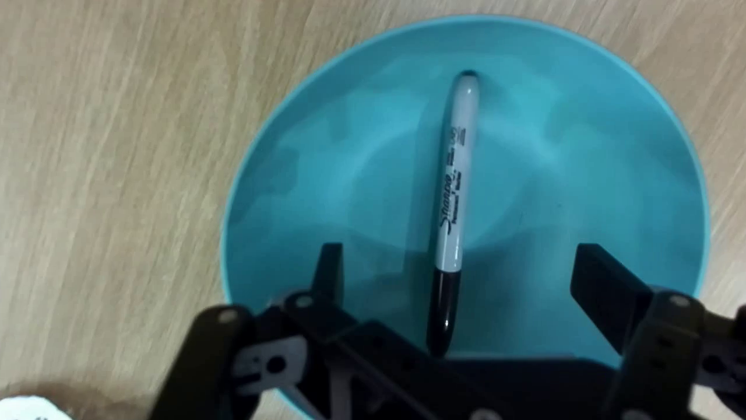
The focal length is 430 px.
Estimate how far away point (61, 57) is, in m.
0.192
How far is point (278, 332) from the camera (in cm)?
11.2
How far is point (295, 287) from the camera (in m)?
0.187
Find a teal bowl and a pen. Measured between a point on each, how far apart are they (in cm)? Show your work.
Teal bowl: at (586, 171), depth ≈ 19.1 cm
Pen: at (454, 187), depth ≈ 17.8 cm
Offset in the image plane ≈ 6.1 cm
Depth offset = 19.1 − 17.8 = 1.3 cm
Straight-line distance = √(offset in the image plane² + depth offset²) = √(6.1² + 1.3²) = 6.2 cm
